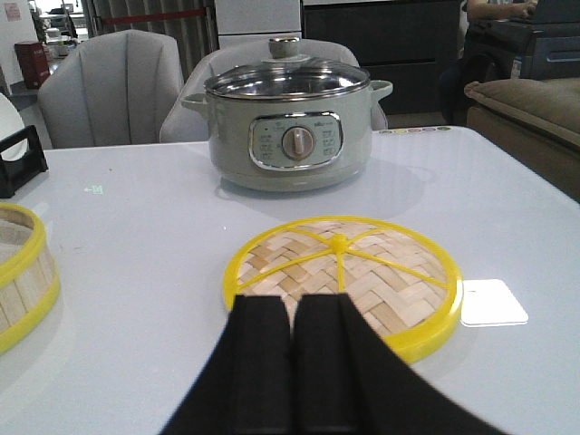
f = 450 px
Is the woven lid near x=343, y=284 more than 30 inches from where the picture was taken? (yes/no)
No
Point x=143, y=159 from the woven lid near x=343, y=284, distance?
roughly 21.0 inches
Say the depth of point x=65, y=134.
Close to 56.1 inches.
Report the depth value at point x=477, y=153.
Around 29.1 inches.
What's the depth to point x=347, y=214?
I'd say 22.2 inches.
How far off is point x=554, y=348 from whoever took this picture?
Looks like 13.6 inches.
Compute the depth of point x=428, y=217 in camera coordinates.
Somewhere near 21.5 inches.
